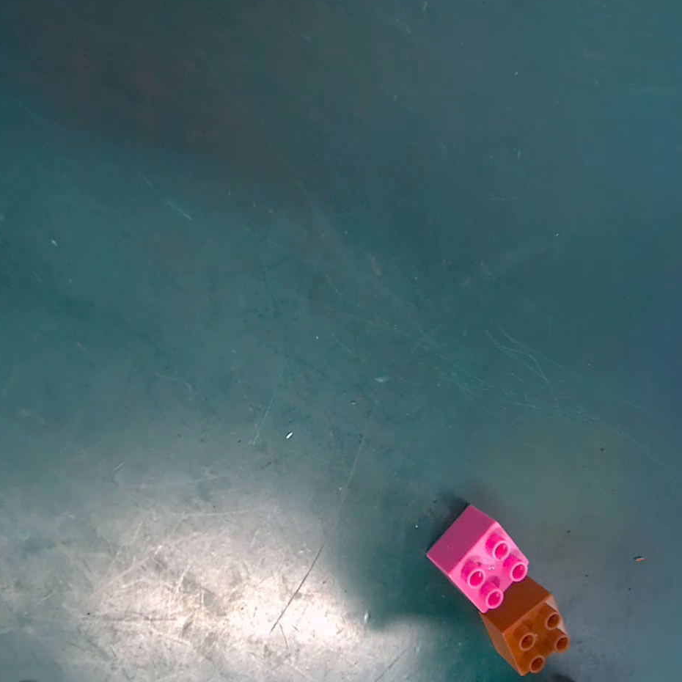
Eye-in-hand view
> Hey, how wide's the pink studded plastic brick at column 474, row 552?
roughly 3.7cm
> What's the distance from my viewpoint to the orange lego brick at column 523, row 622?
roughly 23.5cm
